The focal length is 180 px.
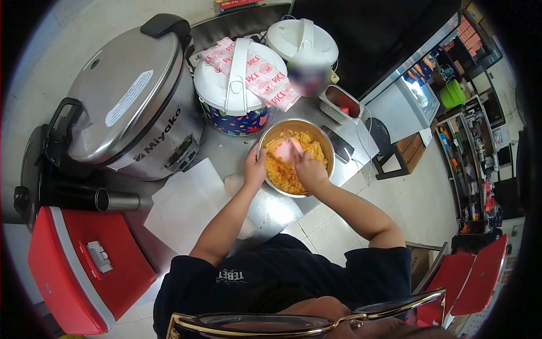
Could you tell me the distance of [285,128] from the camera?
0.56 meters

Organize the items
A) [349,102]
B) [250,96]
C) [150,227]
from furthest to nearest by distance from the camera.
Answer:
1. [349,102]
2. [150,227]
3. [250,96]

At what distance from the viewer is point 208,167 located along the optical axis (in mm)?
553

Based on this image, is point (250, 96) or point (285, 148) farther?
point (285, 148)

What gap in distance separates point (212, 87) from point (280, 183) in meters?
0.34

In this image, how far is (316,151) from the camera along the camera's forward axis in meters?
0.54

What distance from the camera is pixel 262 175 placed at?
44.7 centimetres

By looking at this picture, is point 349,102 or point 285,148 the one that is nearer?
point 285,148

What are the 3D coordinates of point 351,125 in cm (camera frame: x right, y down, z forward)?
(36.7, -19.3, 65.5)

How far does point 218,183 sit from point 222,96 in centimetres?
27.9

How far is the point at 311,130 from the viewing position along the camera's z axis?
537 mm

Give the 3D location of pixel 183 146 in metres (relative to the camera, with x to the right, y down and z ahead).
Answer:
(-0.211, -0.064, 0.419)

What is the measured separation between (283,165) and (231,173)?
172 mm

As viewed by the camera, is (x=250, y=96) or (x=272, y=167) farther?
(x=272, y=167)

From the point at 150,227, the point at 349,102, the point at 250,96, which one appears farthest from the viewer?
the point at 349,102

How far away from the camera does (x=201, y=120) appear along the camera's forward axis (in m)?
0.50

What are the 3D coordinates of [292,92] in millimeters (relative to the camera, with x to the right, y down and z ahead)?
(63, -177, 361)

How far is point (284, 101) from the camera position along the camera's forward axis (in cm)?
36.0

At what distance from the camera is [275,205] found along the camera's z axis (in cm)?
56.6

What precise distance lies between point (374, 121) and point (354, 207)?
1020mm

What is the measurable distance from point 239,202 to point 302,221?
1.05 m

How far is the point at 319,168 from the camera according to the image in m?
0.43

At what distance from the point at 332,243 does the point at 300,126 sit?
3.890ft
